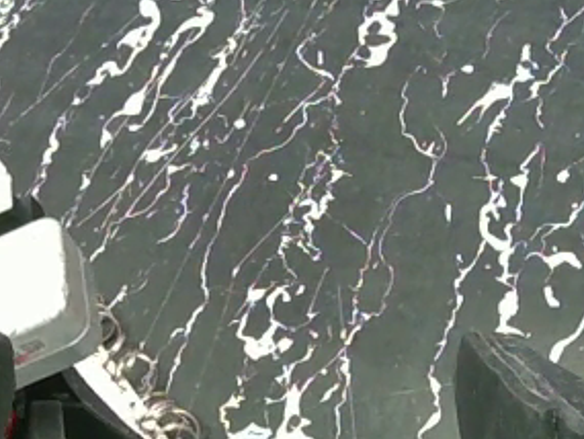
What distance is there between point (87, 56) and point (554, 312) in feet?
1.18

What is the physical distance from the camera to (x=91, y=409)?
0.32 metres

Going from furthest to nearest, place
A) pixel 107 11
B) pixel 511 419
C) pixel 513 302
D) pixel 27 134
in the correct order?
pixel 107 11
pixel 27 134
pixel 513 302
pixel 511 419

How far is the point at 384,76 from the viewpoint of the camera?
47.5 centimetres

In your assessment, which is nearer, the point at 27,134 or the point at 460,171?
the point at 460,171

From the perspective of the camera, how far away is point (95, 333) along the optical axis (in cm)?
23.4

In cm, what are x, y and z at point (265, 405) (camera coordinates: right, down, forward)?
(-1.3, 9.0, 38.6)

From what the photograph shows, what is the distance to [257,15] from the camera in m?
0.53

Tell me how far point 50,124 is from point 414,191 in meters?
0.25

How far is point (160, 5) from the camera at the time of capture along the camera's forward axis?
566 mm

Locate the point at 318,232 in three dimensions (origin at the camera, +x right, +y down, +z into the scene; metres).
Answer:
(0.014, 0.007, 0.430)

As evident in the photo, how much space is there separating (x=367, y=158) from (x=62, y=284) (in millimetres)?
250

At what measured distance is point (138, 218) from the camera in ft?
1.54

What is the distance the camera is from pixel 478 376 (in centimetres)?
13.4

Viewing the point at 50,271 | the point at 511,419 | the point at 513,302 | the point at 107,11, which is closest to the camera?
the point at 511,419

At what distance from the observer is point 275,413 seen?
15.04 inches

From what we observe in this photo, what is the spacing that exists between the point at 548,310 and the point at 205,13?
0.31 metres

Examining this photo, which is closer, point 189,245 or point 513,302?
point 513,302

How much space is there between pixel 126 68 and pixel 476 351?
1.466 feet

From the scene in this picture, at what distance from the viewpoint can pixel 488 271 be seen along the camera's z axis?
1.283 ft

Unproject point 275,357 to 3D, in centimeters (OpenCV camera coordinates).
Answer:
(-0.8, 6.9, 39.8)

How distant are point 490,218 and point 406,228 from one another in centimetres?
4.2

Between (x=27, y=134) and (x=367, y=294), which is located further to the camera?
(x=27, y=134)
